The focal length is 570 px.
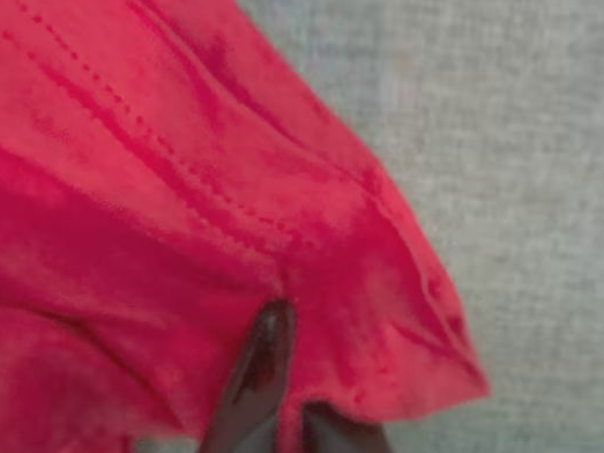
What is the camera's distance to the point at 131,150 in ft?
0.326

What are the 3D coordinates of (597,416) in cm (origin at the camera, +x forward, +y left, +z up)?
(11.6, -6.1, -3.9)

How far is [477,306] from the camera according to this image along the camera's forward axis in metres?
0.109

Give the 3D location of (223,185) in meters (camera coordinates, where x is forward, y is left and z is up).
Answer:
(0.100, 0.014, 0.007)

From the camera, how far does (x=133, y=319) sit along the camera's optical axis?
103 mm

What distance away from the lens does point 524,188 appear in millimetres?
106

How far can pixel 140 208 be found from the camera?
9.7 cm

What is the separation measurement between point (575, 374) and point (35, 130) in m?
0.113

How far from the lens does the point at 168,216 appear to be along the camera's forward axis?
0.323 feet

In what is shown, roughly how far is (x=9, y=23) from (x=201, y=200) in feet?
0.147

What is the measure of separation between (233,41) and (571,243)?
7.2 centimetres

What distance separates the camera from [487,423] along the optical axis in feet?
0.377

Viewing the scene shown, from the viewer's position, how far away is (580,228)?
0.108m

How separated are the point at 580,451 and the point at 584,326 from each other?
0.093 feet

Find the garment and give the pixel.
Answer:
(367, 311)
